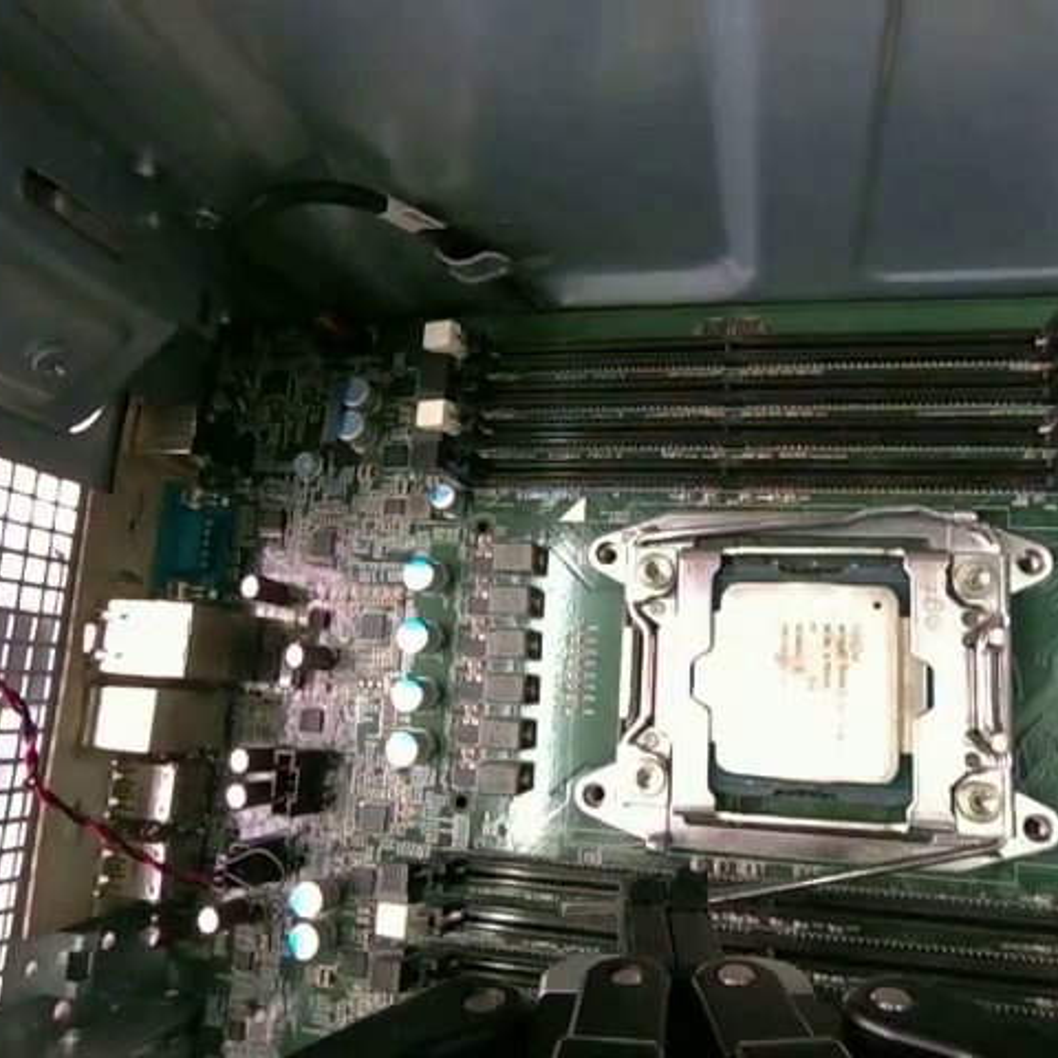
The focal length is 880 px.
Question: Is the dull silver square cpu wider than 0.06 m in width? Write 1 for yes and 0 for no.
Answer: 0

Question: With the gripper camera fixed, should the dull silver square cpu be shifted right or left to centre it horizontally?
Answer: Left.

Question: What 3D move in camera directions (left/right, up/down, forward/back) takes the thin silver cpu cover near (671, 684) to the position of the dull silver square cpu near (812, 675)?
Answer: 0.030 m to the right, 0.003 m up and 0.007 m back.

